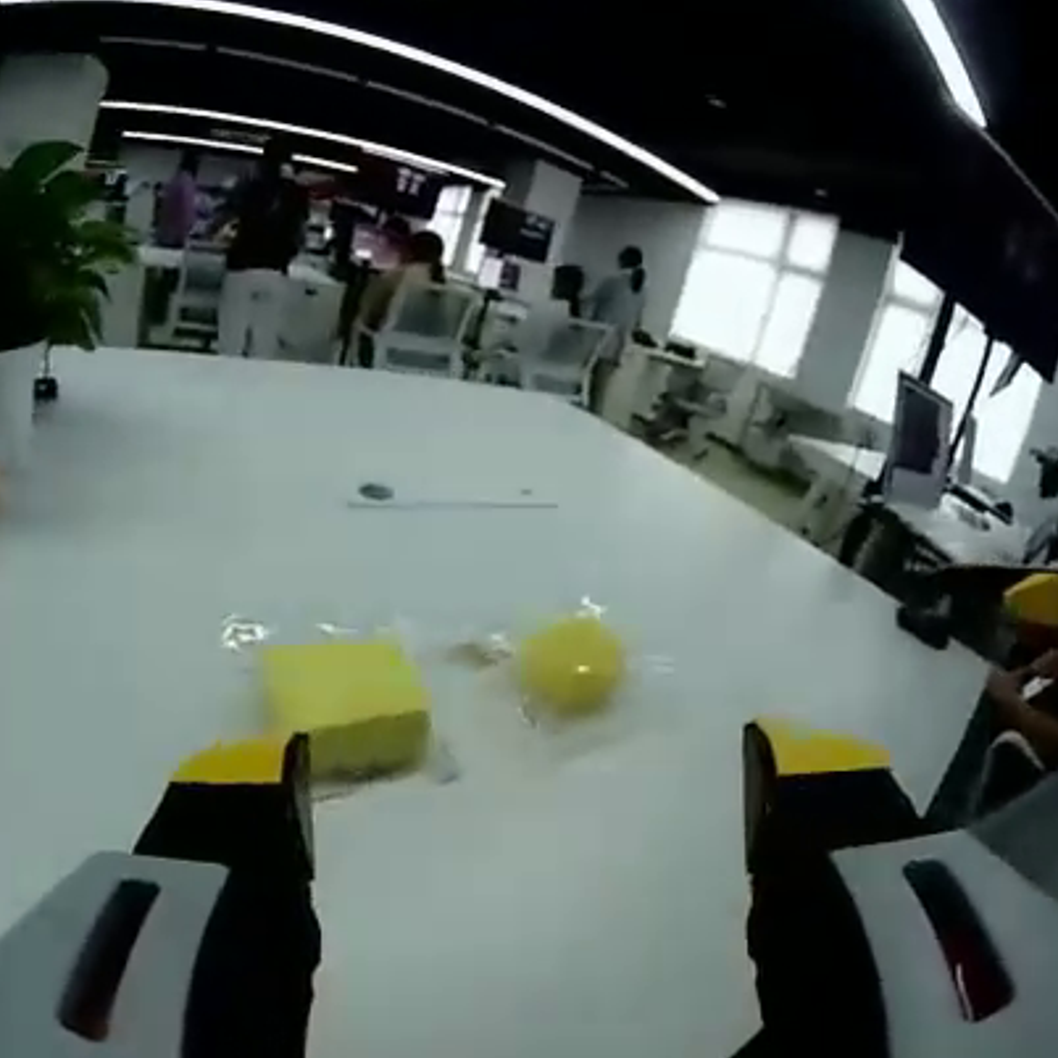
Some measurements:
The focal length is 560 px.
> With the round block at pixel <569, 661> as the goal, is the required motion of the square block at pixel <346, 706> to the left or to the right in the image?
right
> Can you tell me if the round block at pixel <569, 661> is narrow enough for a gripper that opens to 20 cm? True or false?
True
